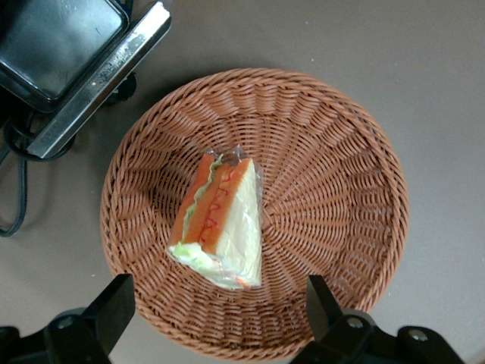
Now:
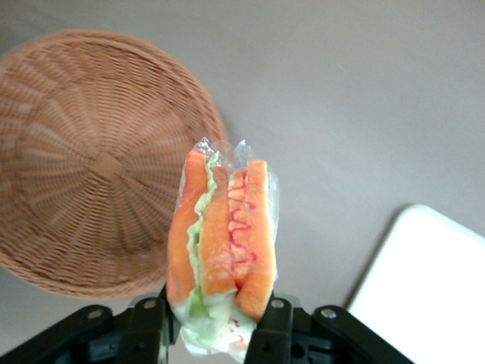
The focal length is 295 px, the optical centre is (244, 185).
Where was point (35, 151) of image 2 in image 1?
[185, 172]
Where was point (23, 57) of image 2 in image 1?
[233, 83]
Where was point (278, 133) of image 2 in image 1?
[431, 239]
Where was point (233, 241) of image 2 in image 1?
moved
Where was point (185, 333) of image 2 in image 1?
moved
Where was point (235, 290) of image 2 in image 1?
moved
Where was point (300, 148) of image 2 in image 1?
[444, 261]
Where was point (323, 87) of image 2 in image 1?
out of view
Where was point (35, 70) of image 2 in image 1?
[231, 96]
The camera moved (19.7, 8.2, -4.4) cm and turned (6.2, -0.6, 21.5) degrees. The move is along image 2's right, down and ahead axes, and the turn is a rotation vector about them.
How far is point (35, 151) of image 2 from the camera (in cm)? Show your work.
In image 1: (185, 172)
Lens distortion: small
Without the rotation = (185, 172) rotated by (-6.2, 0.6, -21.5) degrees = (193, 225)
Shift in x = 193 - 35 = 158 px
Pixels from centre = 193 - 244 = -51 px
Depth = (focal length * move right - pixels from centre * move ahead) / shift = (295 * 19.7 - (-51) * (-4.4)) / 158 = (5811.5 - 224.4) / 158 = 5587.1 / 158 = 35.4 cm
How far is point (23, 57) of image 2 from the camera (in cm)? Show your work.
In image 1: (233, 83)
Lens distortion: small
Without the rotation = (233, 83) rotated by (-6.2, 0.6, -21.5) degrees = (207, 127)
Shift in x = 207 - 23 = 184 px
Pixels from centre = 207 - 244 = -37 px
Depth = (focal length * move right - pixels from centre * move ahead) / shift = (295 * 19.7 - (-37) * (-4.4)) / 184 = (5811.5 - 162.8) / 184 = 5648.7 / 184 = 30.7 cm
